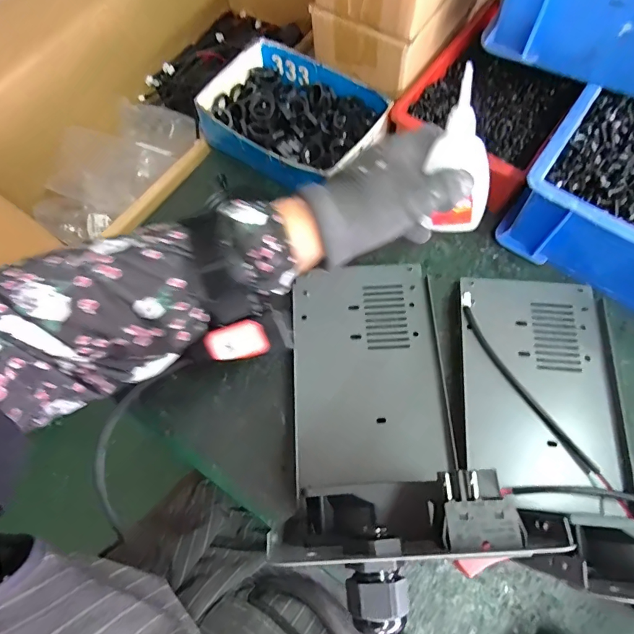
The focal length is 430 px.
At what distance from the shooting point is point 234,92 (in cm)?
44.2

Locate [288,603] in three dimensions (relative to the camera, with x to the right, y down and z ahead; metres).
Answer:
(-0.022, 0.228, 0.339)

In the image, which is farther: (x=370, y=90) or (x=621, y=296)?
(x=370, y=90)

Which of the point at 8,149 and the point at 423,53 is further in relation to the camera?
the point at 8,149

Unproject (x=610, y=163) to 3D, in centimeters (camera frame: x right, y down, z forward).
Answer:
(22.8, -12.0, 33.1)

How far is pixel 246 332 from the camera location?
289 mm

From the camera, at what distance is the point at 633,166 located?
12.96 inches

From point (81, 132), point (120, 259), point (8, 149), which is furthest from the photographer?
point (81, 132)

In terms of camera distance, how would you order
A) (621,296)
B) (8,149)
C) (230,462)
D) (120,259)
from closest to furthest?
(120,259)
(230,462)
(621,296)
(8,149)

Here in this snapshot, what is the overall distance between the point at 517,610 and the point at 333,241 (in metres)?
0.277

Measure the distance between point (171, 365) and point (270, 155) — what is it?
203mm

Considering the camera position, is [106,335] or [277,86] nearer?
[106,335]

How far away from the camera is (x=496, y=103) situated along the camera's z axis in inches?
15.70

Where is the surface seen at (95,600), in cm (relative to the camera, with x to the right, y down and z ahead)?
(-10.7, 13.7, 20.6)

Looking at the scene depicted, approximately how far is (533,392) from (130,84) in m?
0.680

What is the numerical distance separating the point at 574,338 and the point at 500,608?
0.676ft

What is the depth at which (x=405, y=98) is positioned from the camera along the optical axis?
1.263ft

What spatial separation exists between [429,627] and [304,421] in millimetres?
159

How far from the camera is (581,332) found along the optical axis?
347 millimetres

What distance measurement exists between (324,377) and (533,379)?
0.164m

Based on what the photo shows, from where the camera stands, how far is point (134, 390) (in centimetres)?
30.6

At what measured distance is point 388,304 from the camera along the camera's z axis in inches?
14.17

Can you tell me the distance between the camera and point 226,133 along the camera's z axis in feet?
1.355
